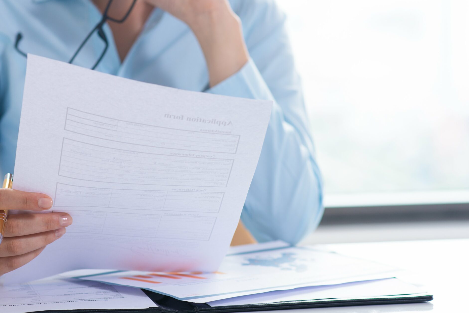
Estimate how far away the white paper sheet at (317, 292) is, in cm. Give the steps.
Endpoints: (207, 303), (419, 287)
Physical size ~ 17.3 cm
Size in the image = sqrt((419 - 207)**2 + (303 - 287)**2) = 213 px
Focal length ~ 1670 px
Depth = focal length * physical size / size in the image = 1670 * 17.3 / 213 = 135.6 cm
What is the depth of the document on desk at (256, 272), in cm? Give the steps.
Endpoints: (81, 278), (395, 270)
Physical size ~ 26.3 cm
Size in the image = sqrt((395 - 81)**2 + (278 - 270)**2) = 314 px
Depth = focal length * physical size / size in the image = 1670 * 26.3 / 314 = 139.9 cm
